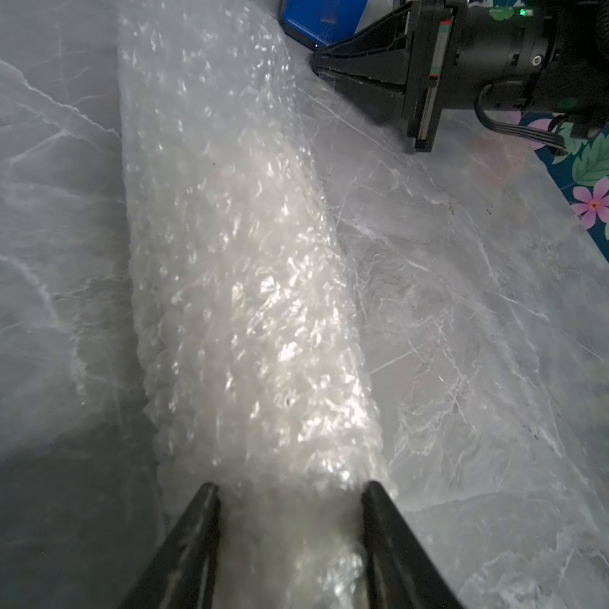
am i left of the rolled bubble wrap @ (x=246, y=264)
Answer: no
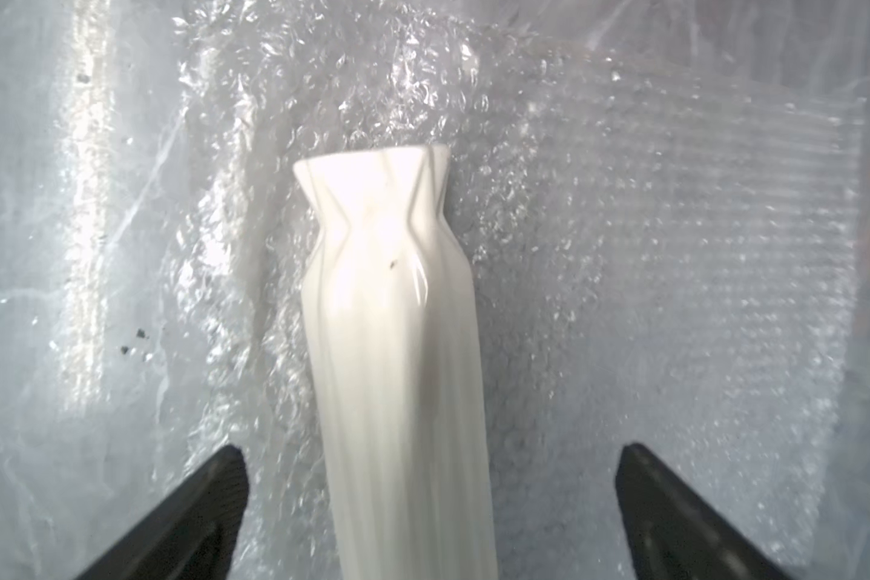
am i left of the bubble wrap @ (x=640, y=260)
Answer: yes
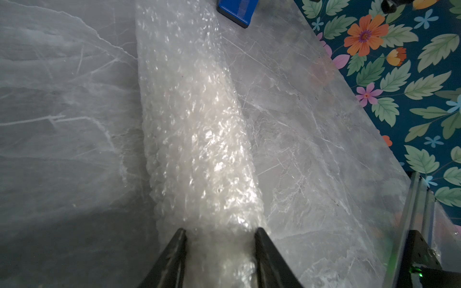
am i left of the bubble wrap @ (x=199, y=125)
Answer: no
